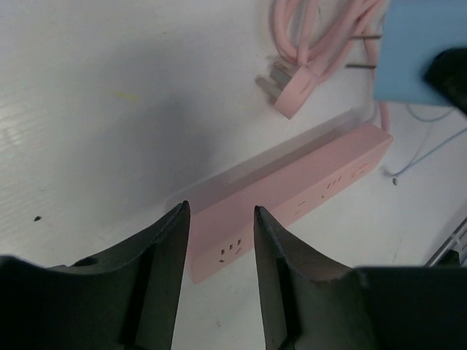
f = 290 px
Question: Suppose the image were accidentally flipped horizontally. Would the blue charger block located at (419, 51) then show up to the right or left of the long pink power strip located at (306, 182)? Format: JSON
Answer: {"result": "left"}

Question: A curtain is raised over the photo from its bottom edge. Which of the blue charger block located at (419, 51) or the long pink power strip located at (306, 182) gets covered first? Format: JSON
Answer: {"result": "the long pink power strip"}

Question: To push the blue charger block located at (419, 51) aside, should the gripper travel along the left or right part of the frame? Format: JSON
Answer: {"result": "right"}

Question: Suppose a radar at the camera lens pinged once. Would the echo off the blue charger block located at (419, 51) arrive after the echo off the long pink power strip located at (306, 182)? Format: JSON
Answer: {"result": "no"}

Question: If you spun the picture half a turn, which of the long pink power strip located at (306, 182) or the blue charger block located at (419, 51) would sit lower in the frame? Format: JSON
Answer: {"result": "the blue charger block"}

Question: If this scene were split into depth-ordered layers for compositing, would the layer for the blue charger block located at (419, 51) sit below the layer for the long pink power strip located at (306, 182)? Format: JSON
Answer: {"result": "no"}

